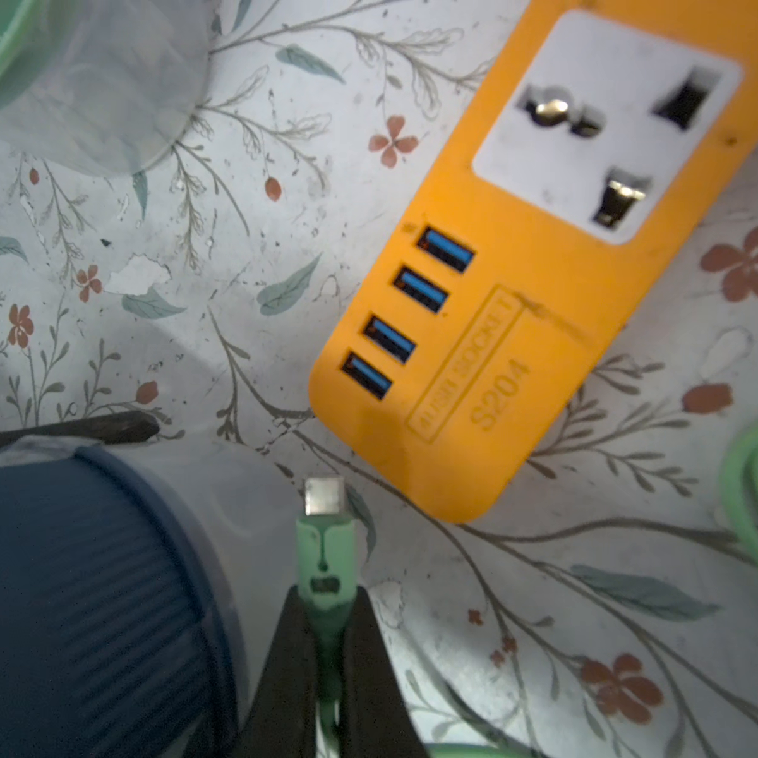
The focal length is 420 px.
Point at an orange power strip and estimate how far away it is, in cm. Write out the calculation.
Location: (580, 263)
Edge pixels: (458, 122), (663, 271)
Apparent span = √((663 − 458)² + (271 − 122)²) = 253 px
True span ≈ 4.9 cm
Distance from the camera = focal length × true span / apparent span = 420 × 4.9 / 253 = 8.1 cm
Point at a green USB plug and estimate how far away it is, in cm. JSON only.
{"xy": [324, 551], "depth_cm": 7.6}
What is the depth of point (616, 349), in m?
0.105
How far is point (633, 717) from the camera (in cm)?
10.0
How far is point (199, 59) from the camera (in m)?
0.150
